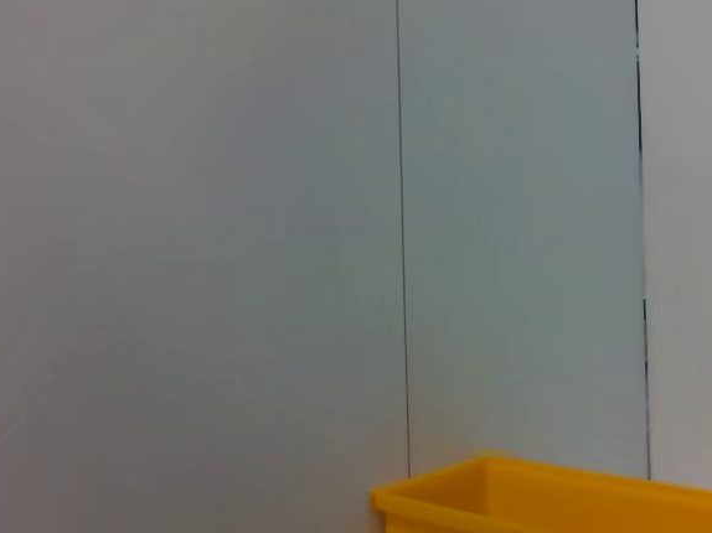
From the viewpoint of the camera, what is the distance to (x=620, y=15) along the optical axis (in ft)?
2.64

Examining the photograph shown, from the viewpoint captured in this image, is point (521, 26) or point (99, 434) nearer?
point (99, 434)

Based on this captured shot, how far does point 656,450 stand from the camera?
32.47 inches

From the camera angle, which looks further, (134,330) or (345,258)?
(345,258)

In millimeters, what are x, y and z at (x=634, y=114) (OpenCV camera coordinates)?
(300, -164, 825)

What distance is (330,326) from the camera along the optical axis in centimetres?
48.7

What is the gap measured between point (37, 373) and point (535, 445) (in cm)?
45.3

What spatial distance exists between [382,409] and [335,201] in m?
0.15

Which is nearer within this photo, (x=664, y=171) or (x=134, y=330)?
(x=134, y=330)

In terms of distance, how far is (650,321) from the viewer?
826mm

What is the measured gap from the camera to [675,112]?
0.81 m

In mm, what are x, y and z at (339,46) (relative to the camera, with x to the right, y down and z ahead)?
(-11, -144, 499)

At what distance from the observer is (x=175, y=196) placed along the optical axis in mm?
405

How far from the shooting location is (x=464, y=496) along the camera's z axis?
1.872 feet

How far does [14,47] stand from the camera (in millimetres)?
346

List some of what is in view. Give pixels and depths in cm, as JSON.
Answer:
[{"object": "yellow trash can", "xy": [563, 523], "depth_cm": 55.0}]

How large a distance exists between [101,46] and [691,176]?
0.63 meters
